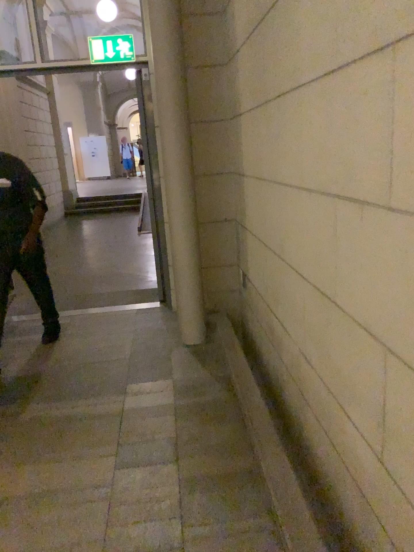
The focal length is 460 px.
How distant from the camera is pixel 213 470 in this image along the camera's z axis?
211 centimetres

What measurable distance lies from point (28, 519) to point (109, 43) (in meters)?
3.44

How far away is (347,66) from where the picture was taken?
4.52ft

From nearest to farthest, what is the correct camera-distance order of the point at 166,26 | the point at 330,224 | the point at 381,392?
the point at 381,392 → the point at 330,224 → the point at 166,26

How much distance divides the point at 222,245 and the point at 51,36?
220cm

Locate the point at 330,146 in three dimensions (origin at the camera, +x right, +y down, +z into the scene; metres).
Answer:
(0.43, -0.43, 1.58)

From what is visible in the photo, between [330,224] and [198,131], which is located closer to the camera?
[330,224]

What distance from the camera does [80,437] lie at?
2418mm

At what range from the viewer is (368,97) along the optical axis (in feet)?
4.11

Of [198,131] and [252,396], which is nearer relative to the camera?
[252,396]

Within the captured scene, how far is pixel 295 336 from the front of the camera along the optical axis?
7.56 feet

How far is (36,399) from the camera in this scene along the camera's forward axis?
284 cm

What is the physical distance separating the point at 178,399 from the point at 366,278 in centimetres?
167

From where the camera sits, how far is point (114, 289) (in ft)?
15.8

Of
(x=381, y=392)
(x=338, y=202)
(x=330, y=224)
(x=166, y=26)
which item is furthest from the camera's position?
(x=166, y=26)

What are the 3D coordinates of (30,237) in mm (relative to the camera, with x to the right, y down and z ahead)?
(-1288, -240, 3346)

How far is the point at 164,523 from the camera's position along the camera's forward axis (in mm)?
1824

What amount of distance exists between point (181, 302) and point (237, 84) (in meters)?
1.57

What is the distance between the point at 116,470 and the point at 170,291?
5.19ft

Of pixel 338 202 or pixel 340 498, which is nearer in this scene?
pixel 338 202

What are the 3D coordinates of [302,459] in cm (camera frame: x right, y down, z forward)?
(49, 97, 234)

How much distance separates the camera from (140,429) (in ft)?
8.08

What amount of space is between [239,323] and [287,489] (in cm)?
216
